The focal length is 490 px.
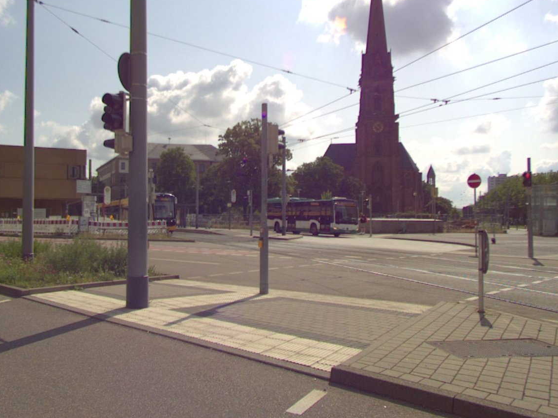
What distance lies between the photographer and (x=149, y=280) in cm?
1059

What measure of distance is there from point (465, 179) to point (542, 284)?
11.5 meters

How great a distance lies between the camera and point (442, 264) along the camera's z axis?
1649 cm

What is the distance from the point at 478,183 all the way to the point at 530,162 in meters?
2.67

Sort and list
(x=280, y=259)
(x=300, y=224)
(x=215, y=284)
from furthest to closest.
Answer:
1. (x=300, y=224)
2. (x=280, y=259)
3. (x=215, y=284)

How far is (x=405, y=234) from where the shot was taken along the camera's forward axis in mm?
47062

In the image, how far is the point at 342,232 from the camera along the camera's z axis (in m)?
39.3

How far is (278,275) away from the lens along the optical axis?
41.6ft

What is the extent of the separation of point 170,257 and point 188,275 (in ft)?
18.7

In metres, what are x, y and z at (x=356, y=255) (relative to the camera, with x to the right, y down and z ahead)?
(3.03, 1.79, 20.08)

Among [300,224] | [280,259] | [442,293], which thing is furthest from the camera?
[300,224]

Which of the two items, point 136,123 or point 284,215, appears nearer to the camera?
point 136,123

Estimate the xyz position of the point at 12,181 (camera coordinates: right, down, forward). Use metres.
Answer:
(-24.21, -2.42, 42.00)

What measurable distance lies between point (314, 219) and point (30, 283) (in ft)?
108

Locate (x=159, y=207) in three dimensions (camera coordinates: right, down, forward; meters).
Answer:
(-9.92, -0.17, 39.67)

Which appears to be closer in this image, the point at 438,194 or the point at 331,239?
the point at 331,239

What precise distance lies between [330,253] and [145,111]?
1499 centimetres

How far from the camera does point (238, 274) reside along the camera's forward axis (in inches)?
508

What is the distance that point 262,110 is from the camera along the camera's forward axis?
30.1 ft

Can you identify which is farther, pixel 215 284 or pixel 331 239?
pixel 331 239

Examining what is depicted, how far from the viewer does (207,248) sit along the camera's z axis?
23.1 m

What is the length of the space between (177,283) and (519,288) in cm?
706

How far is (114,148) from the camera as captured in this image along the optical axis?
728cm
